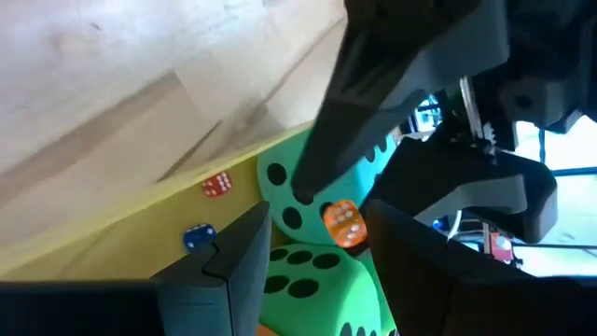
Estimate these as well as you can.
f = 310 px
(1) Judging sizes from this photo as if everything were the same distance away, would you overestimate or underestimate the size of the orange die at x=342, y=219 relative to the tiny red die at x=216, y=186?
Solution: overestimate
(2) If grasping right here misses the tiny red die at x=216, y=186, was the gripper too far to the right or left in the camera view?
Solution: right
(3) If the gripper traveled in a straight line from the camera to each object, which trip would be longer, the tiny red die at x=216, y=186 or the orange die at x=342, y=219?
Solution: the tiny red die
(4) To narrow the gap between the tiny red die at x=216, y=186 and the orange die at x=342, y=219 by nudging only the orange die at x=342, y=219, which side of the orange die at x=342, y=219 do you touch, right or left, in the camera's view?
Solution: right
